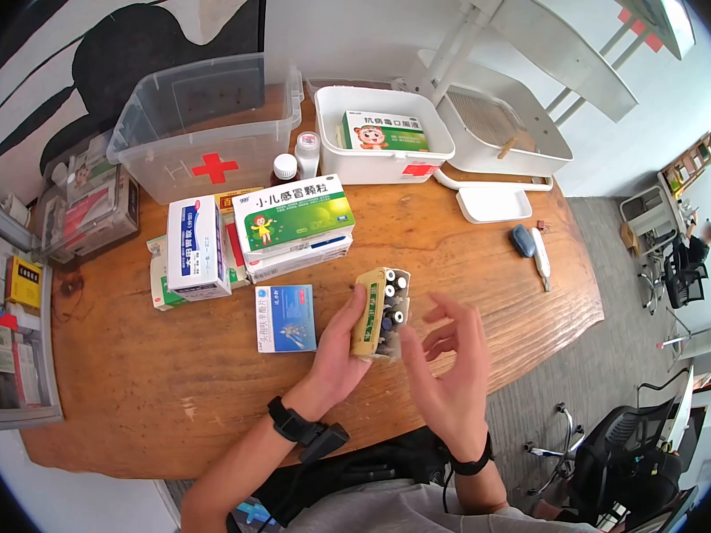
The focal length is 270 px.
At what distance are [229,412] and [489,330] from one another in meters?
0.43

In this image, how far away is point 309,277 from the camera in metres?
0.39

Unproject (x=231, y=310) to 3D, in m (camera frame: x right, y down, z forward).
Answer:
(-0.172, 0.061, 0.349)

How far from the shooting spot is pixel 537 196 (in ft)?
1.90

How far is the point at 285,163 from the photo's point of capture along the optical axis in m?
0.32

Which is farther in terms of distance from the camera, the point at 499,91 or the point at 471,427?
the point at 499,91

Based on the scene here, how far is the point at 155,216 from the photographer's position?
35.5 centimetres

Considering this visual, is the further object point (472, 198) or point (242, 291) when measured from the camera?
point (472, 198)

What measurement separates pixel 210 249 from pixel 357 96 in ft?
1.15

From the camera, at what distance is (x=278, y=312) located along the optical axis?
0.34 m

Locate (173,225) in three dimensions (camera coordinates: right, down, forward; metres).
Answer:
(-0.207, -0.045, 0.257)

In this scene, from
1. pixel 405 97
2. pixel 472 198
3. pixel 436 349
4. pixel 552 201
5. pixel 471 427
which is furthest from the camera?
pixel 552 201

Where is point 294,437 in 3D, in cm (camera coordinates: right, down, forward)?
(-7.4, 20.6, 27.6)

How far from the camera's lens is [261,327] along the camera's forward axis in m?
0.34

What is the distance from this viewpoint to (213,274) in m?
0.26

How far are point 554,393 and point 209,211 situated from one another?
1930 mm

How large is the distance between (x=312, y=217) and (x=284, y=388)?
0.757 feet

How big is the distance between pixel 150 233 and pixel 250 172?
19.8cm

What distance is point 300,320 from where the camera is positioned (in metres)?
0.35

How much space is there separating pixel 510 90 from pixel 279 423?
96.0cm

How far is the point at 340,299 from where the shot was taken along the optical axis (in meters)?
0.39

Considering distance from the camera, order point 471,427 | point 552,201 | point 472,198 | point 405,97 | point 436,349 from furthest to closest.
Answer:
point 552,201
point 472,198
point 405,97
point 436,349
point 471,427

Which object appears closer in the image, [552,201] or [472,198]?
[472,198]
